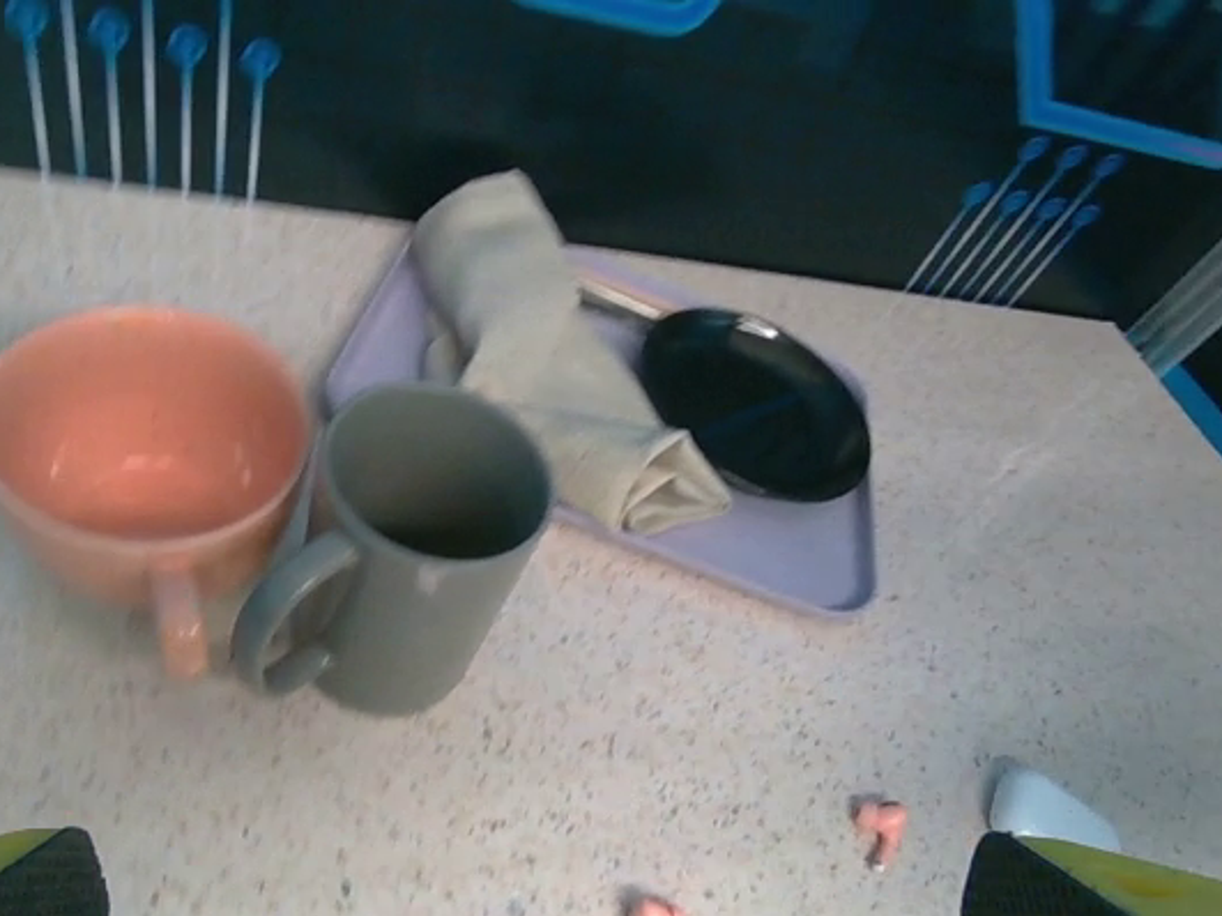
A cursor meant for the grey mug was placed on the pink cup by mistake. Which direction, as seen in this photo, corrects it: left or right?
=> right
Would tapping the pink cup from the left move it closer to the middle of the image?
=> yes
